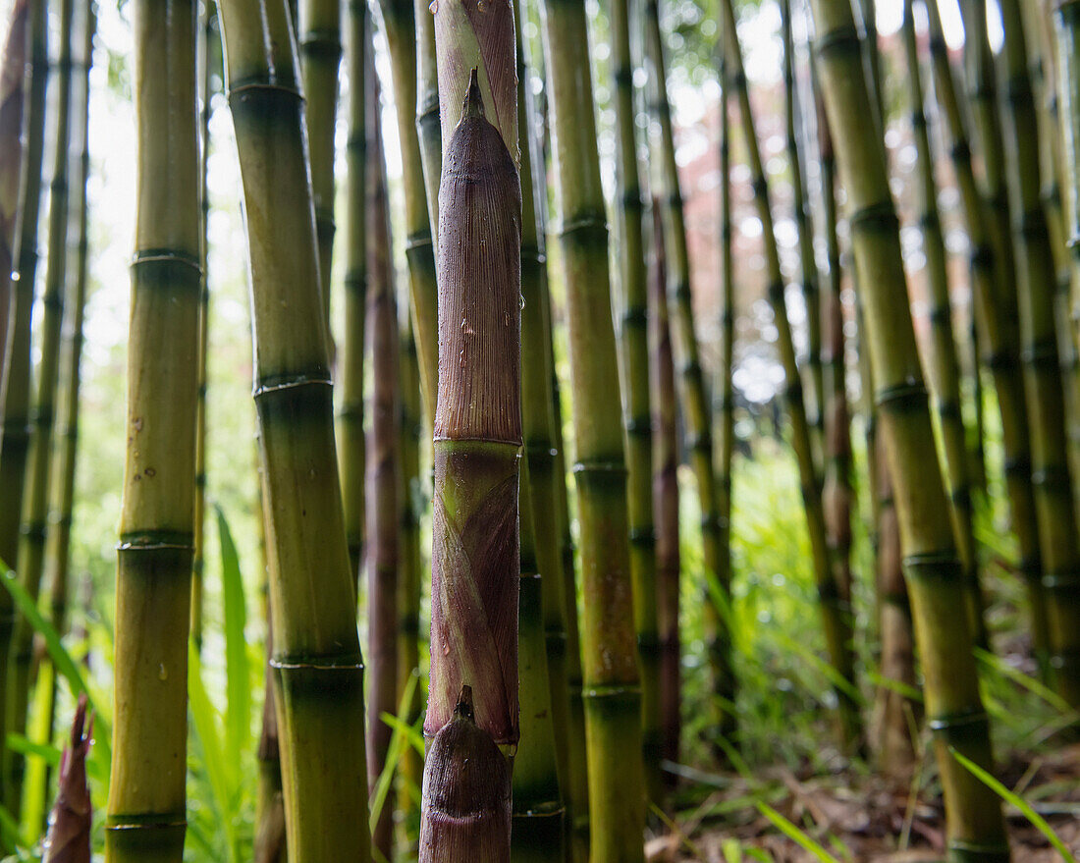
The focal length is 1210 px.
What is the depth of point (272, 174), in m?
0.752
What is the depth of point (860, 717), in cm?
139.2
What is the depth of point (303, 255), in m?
0.753
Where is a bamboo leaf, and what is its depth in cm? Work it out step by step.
Position in the image: (234, 644)
Edge pixels: (220, 508), (240, 750)
Span in pixels = √((240 − 220)² + (750 − 508)²) = 243 px
Real span ≈ 18.8 cm
Depth = focal length × real span / span in pixels = 1210 × 18.8 / 243 = 93.6 cm
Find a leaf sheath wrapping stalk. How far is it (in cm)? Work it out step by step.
Position in the image: (478, 433)
Edge pixels: (478, 93), (478, 725)
Span in pixels = 725 − 93 = 632 px
Real span ≈ 32.9 cm
Depth = focal length × real span / span in pixels = 1210 × 32.9 / 632 = 63.0 cm
